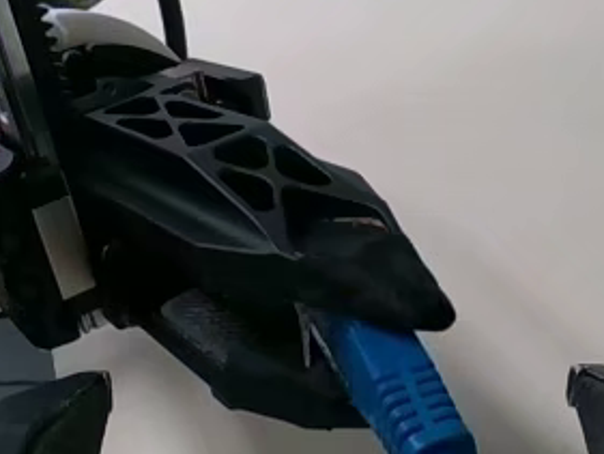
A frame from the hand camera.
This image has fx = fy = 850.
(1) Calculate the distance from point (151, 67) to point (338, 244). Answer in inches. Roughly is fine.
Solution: about 5 inches
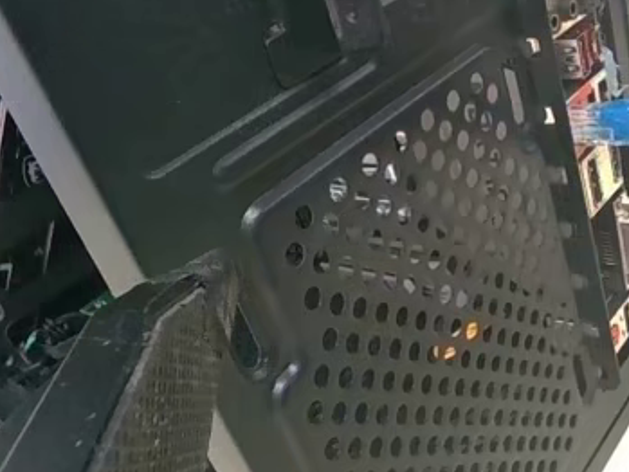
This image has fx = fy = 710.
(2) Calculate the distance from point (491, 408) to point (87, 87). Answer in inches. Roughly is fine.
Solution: about 5 inches
